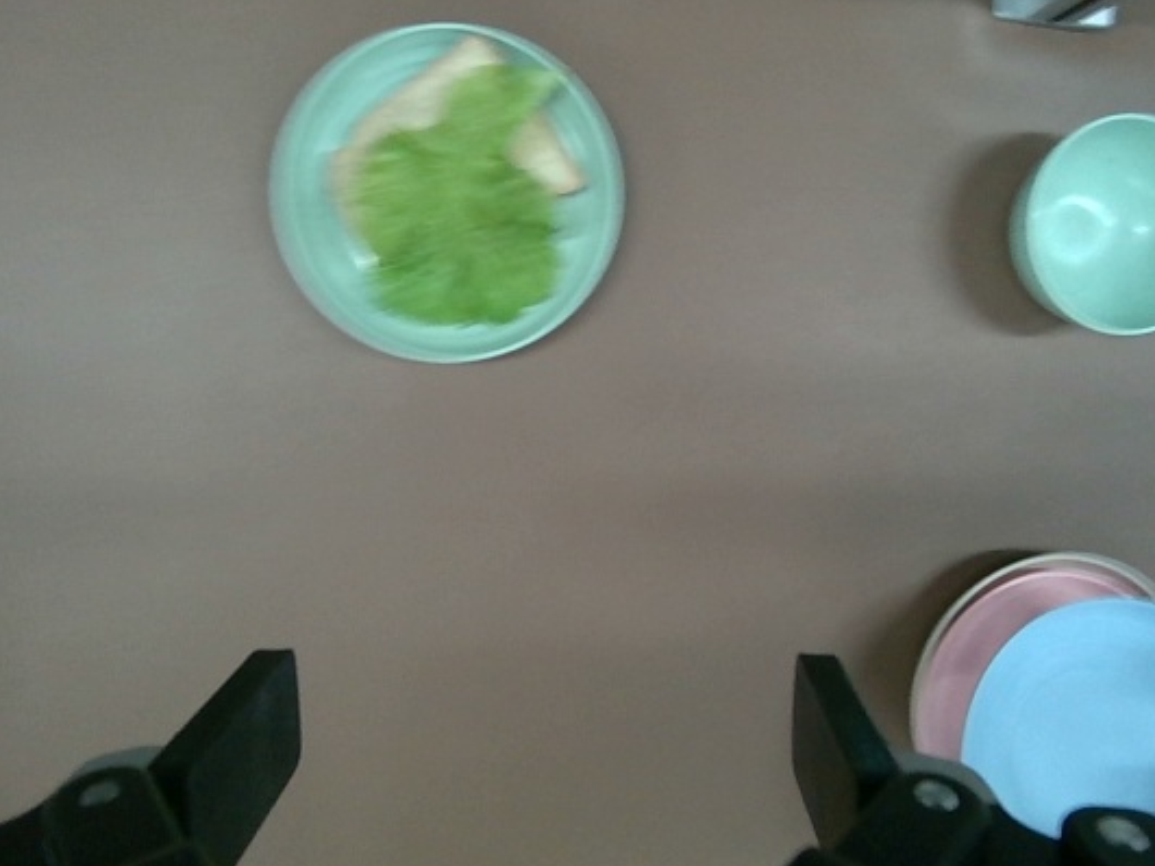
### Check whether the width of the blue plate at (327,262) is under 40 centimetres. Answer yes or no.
yes

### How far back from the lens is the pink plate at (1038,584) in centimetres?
53.2 centimetres

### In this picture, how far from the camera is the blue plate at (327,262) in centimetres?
49.9 centimetres

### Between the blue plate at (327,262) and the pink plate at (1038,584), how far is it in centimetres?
48.4 centimetres

